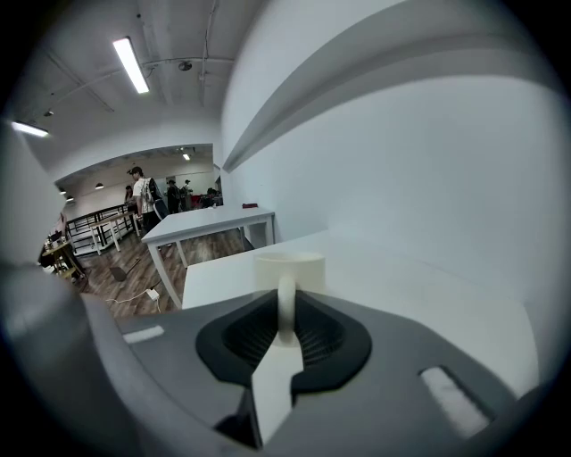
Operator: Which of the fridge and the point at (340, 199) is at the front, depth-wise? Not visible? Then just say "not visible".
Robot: not visible
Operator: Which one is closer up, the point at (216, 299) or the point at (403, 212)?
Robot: the point at (216, 299)
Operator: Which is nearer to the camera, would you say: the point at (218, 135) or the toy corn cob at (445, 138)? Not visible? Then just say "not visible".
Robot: not visible
